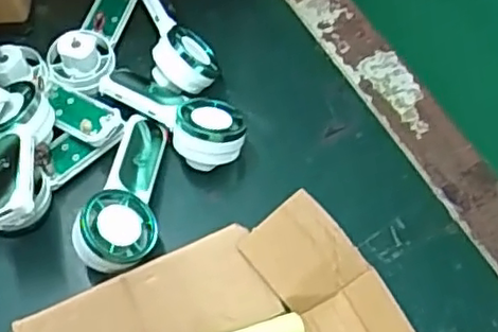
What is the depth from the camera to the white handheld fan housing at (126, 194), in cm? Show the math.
Edge pixels: (165, 131), (91, 271)
Actual size parallel to the image plane ≈ 8.5 cm
Apparent size = √((165 − 91)² + (271 − 131)²) = 158 px
Focal length ≈ 690 px
Distance = focal length × actual size / apparent size = 690 × 8.5 / 158 = 37.1 cm
